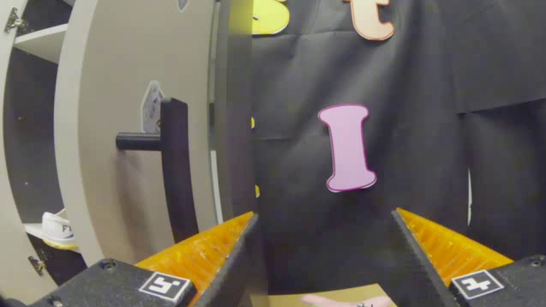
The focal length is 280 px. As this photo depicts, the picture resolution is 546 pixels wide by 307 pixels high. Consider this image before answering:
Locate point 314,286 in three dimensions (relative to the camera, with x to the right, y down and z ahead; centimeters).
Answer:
(12.4, 55.7, 88.6)

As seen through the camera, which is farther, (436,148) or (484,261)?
(436,148)

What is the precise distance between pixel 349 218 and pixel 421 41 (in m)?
0.778

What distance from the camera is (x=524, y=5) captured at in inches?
16.64

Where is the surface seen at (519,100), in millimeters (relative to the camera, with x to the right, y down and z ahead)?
(725, -143, 555)

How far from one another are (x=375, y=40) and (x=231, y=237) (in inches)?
36.98

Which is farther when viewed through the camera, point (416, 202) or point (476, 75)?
point (416, 202)

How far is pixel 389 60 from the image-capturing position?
2.711 feet

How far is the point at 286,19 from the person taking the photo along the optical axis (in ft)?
2.753

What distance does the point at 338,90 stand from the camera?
847 mm

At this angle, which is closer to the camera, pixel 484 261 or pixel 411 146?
pixel 484 261

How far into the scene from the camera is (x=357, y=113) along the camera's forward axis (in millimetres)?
835

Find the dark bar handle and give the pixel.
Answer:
(177, 166)

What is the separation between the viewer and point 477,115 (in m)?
0.738

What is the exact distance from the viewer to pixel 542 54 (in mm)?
429

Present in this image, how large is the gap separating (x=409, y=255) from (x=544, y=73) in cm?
80.2

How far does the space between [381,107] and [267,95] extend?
0.373m

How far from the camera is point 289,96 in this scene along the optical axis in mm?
845
